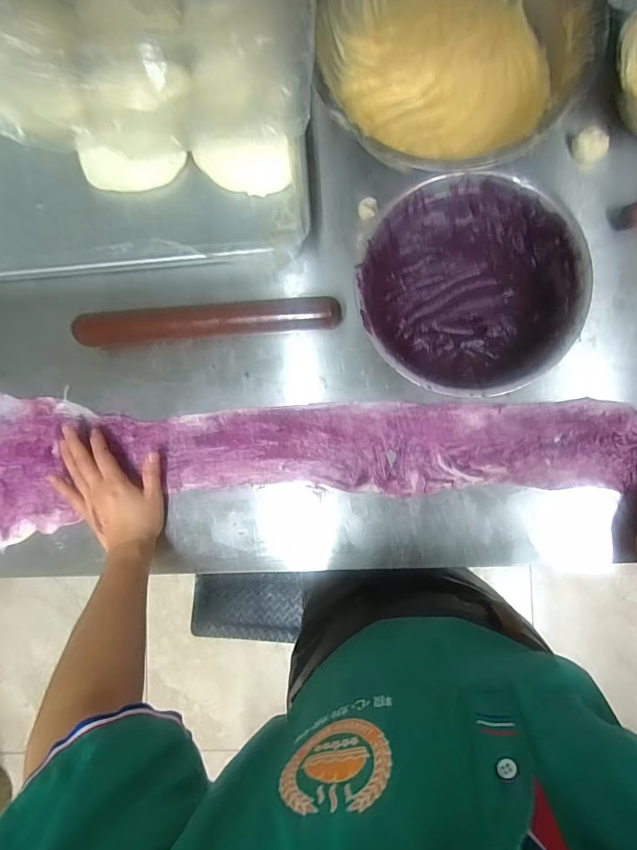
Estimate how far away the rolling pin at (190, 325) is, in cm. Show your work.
Opposite edges: (72, 334), (342, 311)
Real size ~ 33.3 cm
Size in the image = sqrt((342 - 72)**2 + (334 - 311)**2) = 271 px
Focal length ~ 440 px
Distance = focal length * real size / size in the image = 440 * 33.3 / 271 = 54.1 cm
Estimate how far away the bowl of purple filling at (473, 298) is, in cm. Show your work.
Opposite edges: (356, 283), (593, 283)
Real size ~ 27.7 cm
Size in the image = 593 - 356 = 237 px
Distance = focal length * real size / size in the image = 440 * 27.7 / 237 = 51.4 cm
